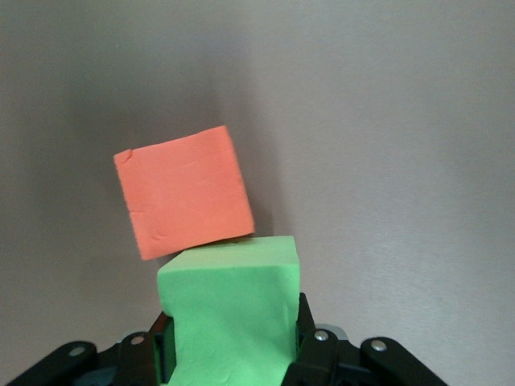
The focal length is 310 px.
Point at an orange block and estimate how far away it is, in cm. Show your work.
Position in the image: (185, 193)
Edges: (127, 207), (241, 178)
Span in pixels = √((241 − 127)² + (207 − 178)²) = 118 px
Real span ≈ 6.0 cm
Distance from the camera = focal length × real span ÷ span in pixels = 310 × 6.0 ÷ 118 = 15.8 cm
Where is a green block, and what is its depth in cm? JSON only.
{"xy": [229, 293], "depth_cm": 12.4}
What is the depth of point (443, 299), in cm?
21.0
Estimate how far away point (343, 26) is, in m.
0.212
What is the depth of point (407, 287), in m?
0.212
